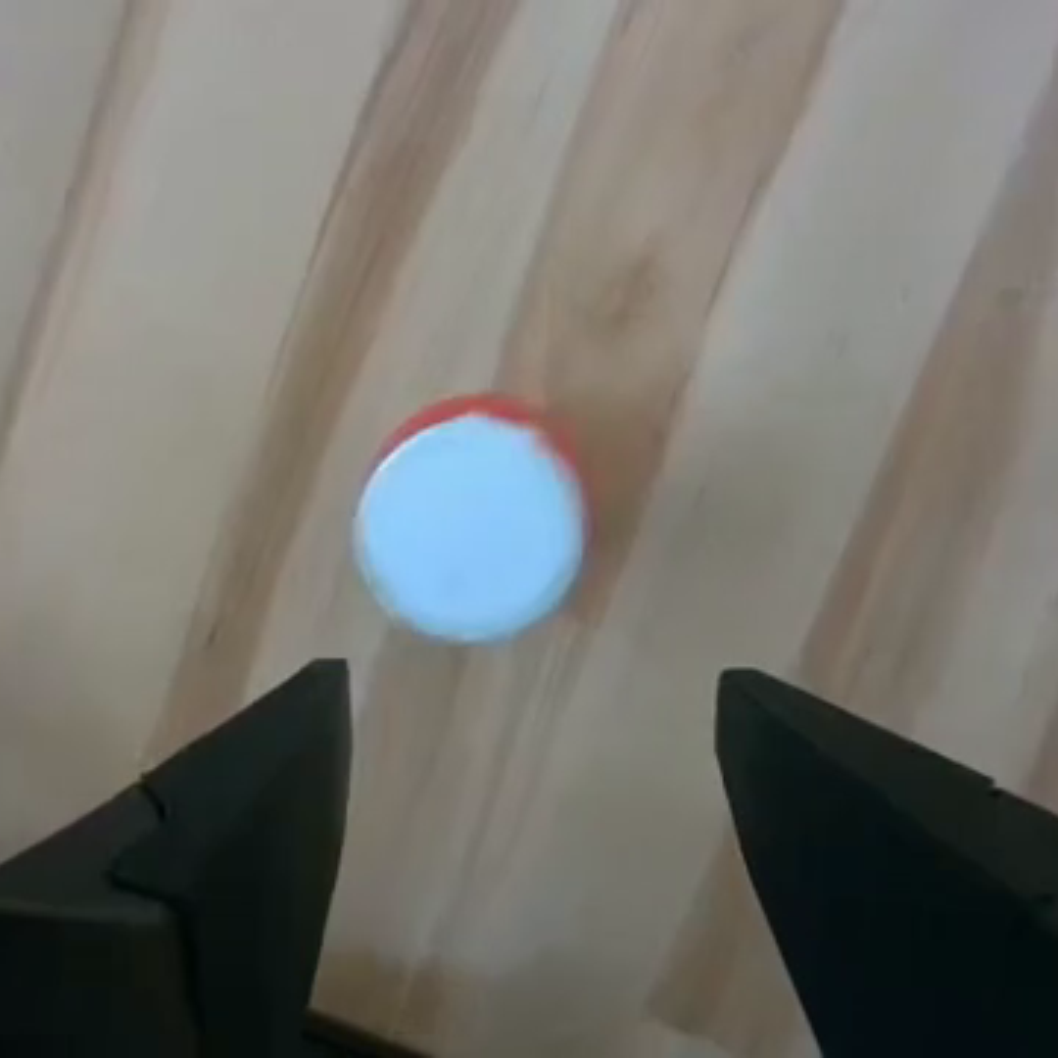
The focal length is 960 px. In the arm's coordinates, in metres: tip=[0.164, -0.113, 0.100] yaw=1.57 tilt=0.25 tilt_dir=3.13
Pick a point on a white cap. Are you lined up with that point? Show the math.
White cap: pixel (471, 512)
Spot straight below the gripper: (495, 577)
Error right in the picture ≈ -0.008 m
Error up in the picture ≈ 0.022 m
Picture right, in the arm's axes = (cos(yaw), sin(yaw)) = (cos(1.57), sin(1.57)) = (0.001, 1.000)
Picture up, in the arm's axes = (-sin(yaw), cos(yaw)) = (-1.000, 0.001)
Move = error right · picture right + error up · picture up = -0.008 · (0.001, 1.000) + 0.022 · (-1.000, 0.001) = (-0.022, -0.008) m
Target = tip + move = (0.164, -0.113) + (-0.022, -0.008) = (0.142, -0.121) m
Length of the move = √((-0.022)² + (-0.008)²) = 0.023 m
Lined up (within 0.02 m)? 0.023 ≥ 0.02, so no
